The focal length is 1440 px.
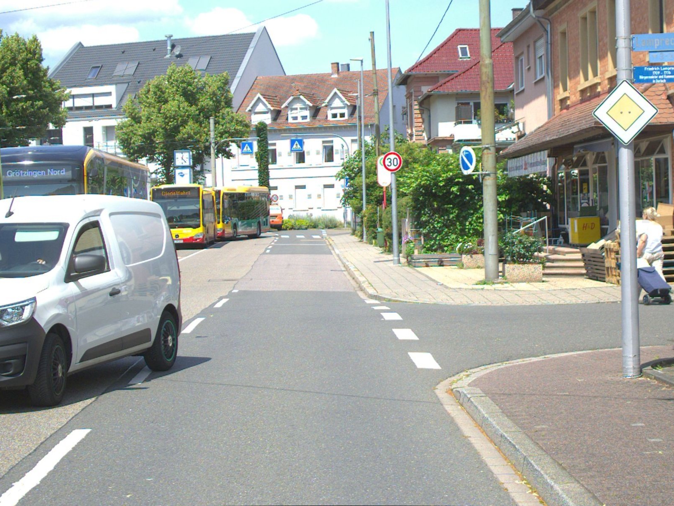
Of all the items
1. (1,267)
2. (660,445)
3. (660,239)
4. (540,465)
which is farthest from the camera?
(660,239)

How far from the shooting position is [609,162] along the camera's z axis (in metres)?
34.7

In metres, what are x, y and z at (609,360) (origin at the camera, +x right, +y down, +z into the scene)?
(2.89, 1.13, 15.32)

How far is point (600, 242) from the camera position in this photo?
34290mm

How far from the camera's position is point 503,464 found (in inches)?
368

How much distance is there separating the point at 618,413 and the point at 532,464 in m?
1.90

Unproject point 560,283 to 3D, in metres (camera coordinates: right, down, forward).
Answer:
(4.60, 0.62, 29.78)

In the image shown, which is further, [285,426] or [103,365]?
[103,365]

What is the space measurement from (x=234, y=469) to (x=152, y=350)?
5308 millimetres

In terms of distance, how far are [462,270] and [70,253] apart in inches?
877

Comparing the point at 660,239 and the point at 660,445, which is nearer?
the point at 660,445

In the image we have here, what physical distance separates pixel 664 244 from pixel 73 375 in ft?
46.4

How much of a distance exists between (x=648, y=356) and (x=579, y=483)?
7.88 meters

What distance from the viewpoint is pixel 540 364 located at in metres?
15.7

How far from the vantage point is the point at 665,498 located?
7513 millimetres

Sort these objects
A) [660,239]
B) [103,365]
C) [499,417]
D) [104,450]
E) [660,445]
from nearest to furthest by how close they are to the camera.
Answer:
[660,445], [104,450], [499,417], [103,365], [660,239]

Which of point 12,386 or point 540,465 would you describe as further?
point 12,386

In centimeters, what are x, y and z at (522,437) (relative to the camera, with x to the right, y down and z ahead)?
(125, 124, 976)

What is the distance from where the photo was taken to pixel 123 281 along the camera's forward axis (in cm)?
1337

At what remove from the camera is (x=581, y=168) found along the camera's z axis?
39.0m

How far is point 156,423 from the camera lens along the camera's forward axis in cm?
1094

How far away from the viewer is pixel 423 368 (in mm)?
15232

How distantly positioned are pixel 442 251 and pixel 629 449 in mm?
31946
